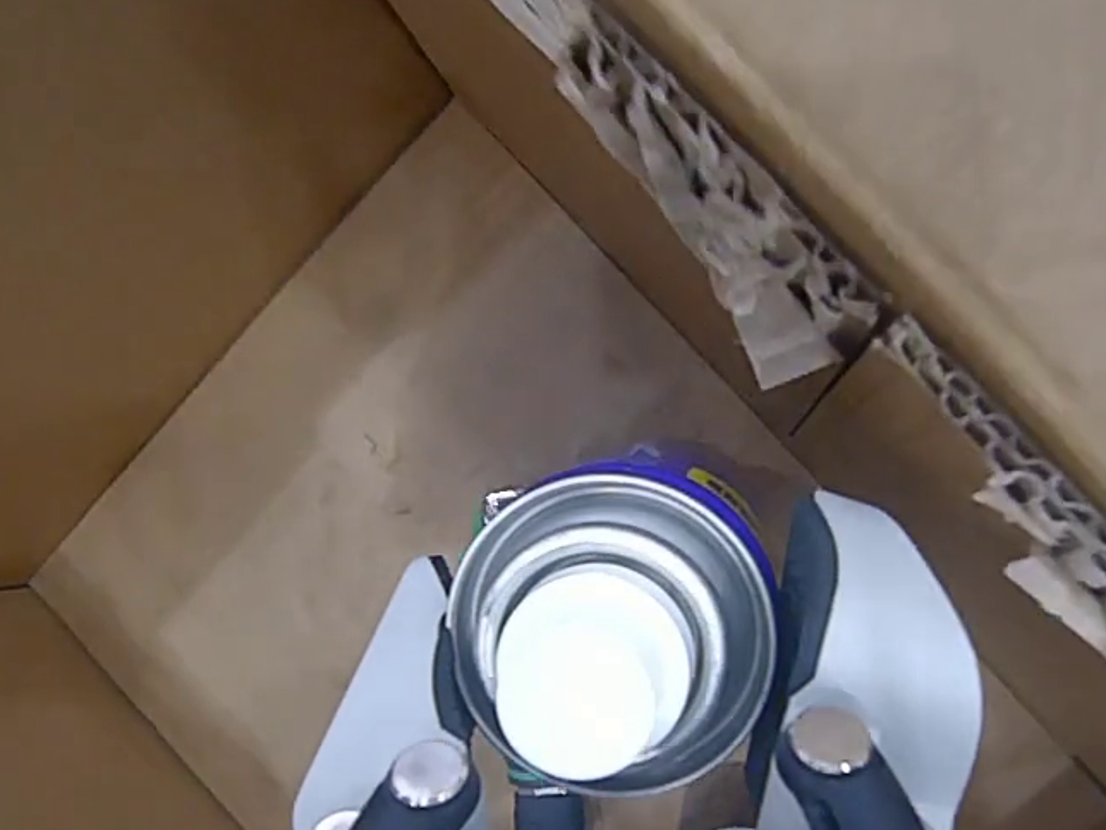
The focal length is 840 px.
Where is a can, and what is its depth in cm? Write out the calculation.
Pixel: (613, 598)
Edges: (459, 682), (774, 577)
Size in the image = √((774 − 459)² + (682 − 577)²) = 332 px
Real size ≈ 4.2 cm
Distance = focal length × real size ÷ size in the image = 840 × 4.2 ÷ 332 = 10.6 cm
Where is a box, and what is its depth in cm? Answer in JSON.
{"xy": [148, 138], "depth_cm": 18.3}
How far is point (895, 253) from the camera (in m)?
0.085
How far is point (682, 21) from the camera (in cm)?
8.5
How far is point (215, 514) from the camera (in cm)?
27.1
